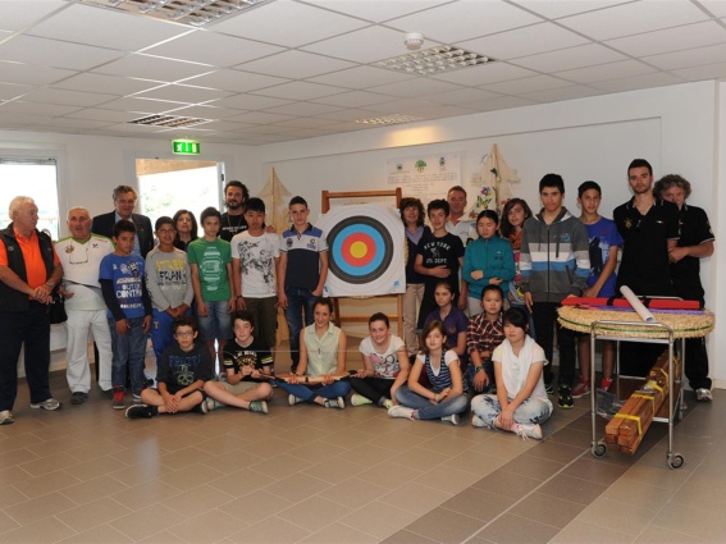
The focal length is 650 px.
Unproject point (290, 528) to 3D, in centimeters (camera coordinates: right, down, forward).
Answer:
(-35, 122, 311)

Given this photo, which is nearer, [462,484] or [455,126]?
[462,484]

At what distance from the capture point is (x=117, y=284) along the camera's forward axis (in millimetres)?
5326

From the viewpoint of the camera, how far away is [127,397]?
18.5 ft

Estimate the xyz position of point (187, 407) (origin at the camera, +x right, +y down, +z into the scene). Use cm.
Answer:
(-136, 105, 503)

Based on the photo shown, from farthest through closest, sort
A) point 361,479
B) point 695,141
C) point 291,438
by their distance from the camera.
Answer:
point 695,141 > point 291,438 > point 361,479

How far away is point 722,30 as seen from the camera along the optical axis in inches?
152

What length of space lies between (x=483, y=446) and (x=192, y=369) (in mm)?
2350

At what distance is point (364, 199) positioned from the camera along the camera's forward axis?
26.3ft

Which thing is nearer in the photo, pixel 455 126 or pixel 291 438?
pixel 291 438

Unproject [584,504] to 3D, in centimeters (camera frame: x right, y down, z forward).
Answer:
(111, 117, 330)

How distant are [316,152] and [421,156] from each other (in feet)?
5.14

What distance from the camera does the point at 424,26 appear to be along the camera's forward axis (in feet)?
12.0

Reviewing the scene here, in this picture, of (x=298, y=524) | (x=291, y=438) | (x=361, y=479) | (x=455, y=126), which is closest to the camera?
(x=298, y=524)

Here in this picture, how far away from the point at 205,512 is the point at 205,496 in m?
0.22

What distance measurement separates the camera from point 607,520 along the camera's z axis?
3119 millimetres

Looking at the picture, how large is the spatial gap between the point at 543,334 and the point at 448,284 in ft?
2.87

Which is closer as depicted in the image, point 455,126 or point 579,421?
point 579,421

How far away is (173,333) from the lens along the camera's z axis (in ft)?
17.7

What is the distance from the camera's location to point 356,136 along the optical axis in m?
7.84

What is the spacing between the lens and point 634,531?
2989mm

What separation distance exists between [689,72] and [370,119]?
3.12 meters

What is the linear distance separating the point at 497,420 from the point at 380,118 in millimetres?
3686
